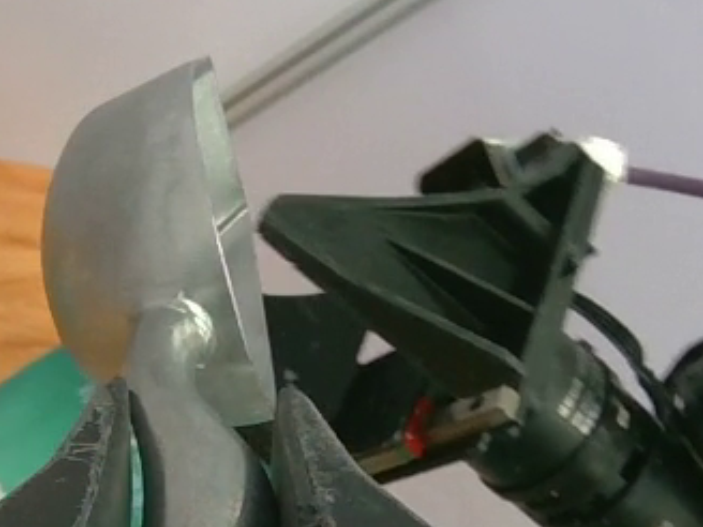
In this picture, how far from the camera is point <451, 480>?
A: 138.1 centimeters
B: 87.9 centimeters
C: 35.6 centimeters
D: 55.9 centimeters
B

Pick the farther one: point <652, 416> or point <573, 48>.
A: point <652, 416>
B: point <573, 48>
B

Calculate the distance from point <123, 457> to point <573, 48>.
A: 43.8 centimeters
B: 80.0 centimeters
B

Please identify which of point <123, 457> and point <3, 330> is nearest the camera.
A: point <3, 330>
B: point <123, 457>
B

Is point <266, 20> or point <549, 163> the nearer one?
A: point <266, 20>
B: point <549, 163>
B

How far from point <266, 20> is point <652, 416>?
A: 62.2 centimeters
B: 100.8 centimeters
A

